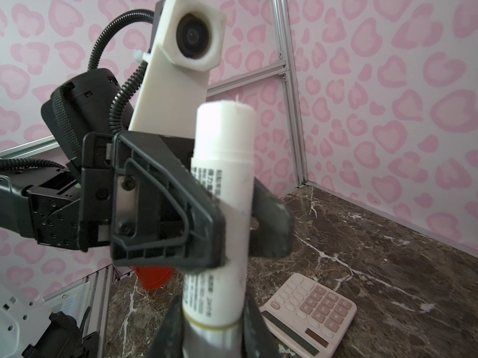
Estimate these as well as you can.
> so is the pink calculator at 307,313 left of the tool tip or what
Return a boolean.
False
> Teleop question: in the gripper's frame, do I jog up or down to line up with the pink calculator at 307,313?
Down
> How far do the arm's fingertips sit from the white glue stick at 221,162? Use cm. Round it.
6 centimeters
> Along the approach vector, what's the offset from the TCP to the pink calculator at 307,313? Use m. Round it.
0.16 meters
